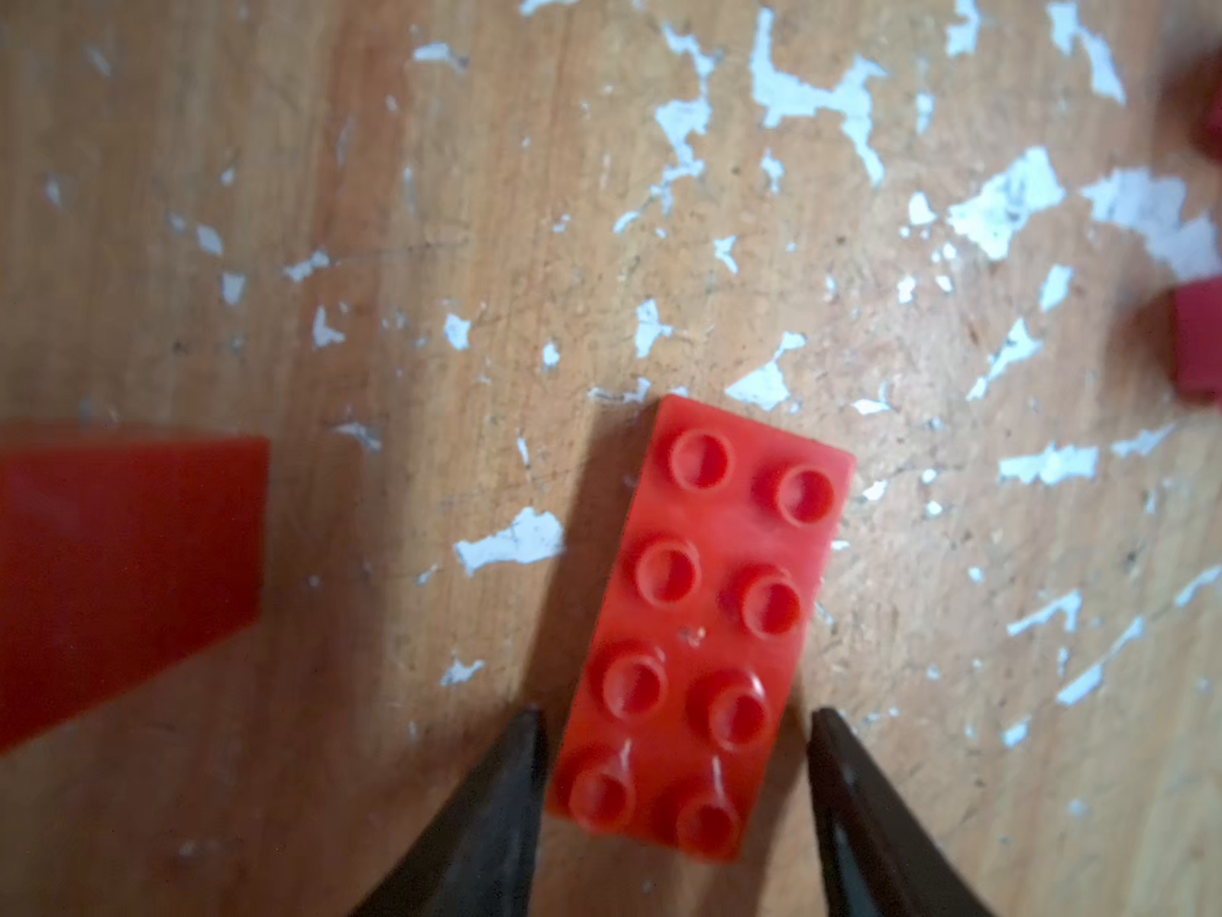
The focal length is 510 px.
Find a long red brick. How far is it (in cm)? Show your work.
Pixel: (703, 626)
Edges: (601, 603), (799, 662)
Size in the image = √((799 - 601)² + (662 - 603)²) = 207 px
Physical size ≈ 3.3 cm
Distance from the camera = focal length × physical size / size in the image = 510 × 3.3 / 207 = 8.1 cm
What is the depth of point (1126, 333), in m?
0.100
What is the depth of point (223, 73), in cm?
8.8
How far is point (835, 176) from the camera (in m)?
0.095
